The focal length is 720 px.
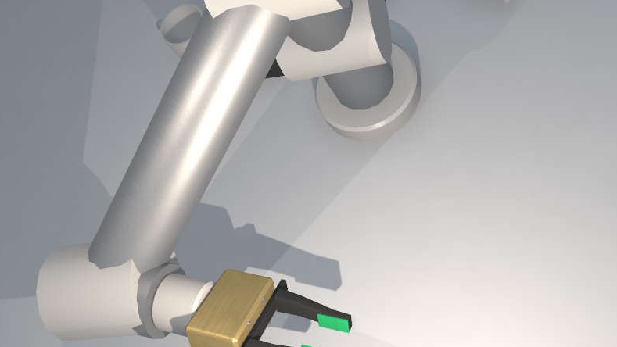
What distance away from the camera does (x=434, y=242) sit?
851mm

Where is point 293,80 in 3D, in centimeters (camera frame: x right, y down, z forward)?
(-1.7, -10.8, 83.2)

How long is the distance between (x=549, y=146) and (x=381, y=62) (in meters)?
0.228

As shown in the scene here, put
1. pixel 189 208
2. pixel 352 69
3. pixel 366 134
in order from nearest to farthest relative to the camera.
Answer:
pixel 189 208 < pixel 352 69 < pixel 366 134

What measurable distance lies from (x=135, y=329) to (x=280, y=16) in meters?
0.348

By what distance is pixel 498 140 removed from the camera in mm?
872

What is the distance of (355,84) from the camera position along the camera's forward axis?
859 millimetres

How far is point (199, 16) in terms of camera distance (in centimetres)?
103.5

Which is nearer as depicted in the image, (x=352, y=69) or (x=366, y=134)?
(x=352, y=69)

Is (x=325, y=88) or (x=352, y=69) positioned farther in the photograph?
(x=325, y=88)

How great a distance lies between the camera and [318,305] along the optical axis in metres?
0.716

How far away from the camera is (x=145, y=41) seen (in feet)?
3.763

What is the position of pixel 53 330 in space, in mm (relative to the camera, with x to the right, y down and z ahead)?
(-269, 165, 761)

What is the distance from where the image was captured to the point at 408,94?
2.953 feet

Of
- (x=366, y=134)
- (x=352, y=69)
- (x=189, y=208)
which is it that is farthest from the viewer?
(x=366, y=134)

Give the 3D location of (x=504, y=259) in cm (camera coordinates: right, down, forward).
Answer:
(22.2, 9.7, 81.5)

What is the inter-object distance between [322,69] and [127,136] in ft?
1.333

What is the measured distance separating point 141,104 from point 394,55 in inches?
15.99

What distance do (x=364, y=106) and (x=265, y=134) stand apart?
0.160 meters

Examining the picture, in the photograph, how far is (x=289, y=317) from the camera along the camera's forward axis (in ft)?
2.885

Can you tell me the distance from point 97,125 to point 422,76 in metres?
0.508

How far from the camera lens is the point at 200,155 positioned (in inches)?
27.26
